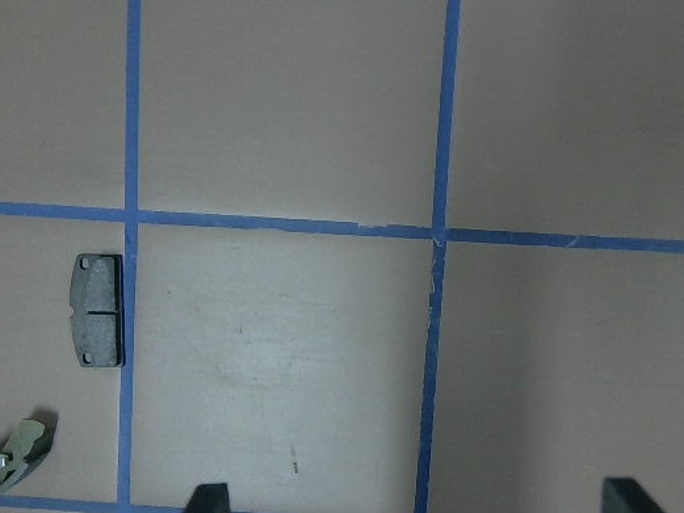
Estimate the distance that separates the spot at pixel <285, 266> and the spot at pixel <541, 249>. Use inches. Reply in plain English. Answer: I get 7.8 inches.
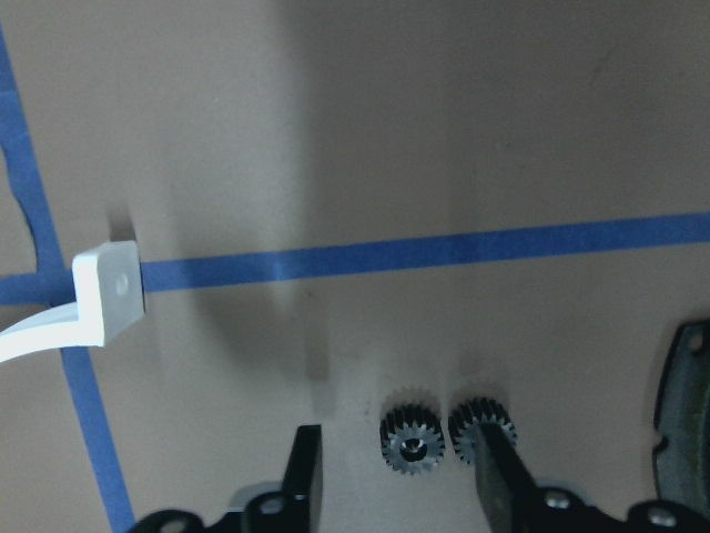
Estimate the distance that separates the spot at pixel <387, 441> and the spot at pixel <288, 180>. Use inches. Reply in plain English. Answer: I get 3.7 inches.
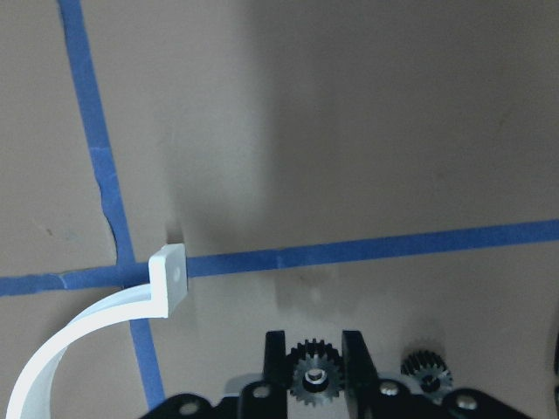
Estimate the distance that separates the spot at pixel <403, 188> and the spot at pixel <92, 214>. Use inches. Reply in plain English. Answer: I get 5.5 inches.
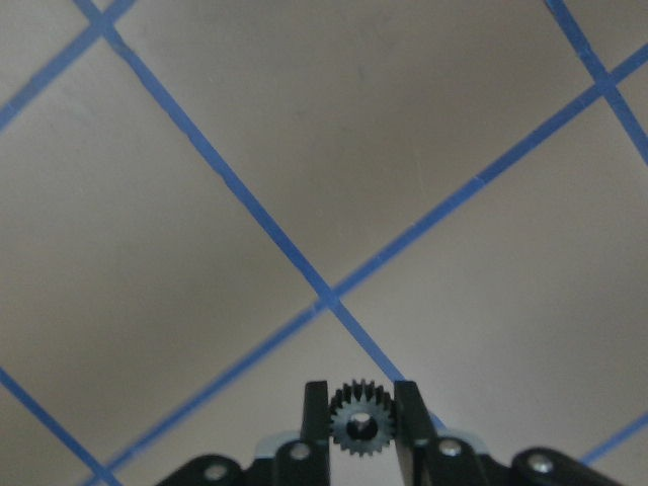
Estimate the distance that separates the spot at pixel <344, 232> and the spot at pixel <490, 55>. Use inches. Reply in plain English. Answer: I get 6.0 inches.
